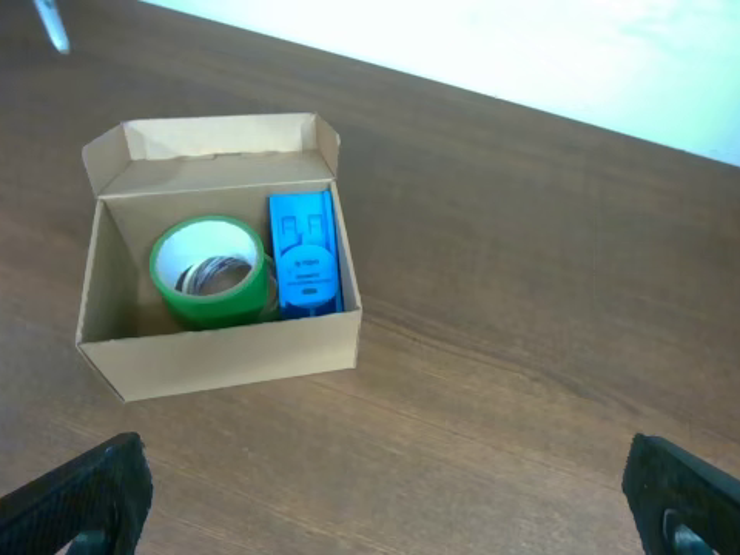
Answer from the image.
Between pixel (480, 466) and pixel (39, 267), the more distant from the lens is pixel (39, 267).
In camera coordinates, pixel (265, 22) has a depth of 734 millimeters.
As for pixel (225, 158) and pixel (696, 481), the farther away is pixel (225, 158).
From where the picture was taken, pixel (289, 427) is about 412 millimeters away.
The camera sees pixel (26, 466) at a depth of 382 millimeters.
The Euclidean distance from pixel (26, 466) to pixel (39, 267) measures 190 millimeters.
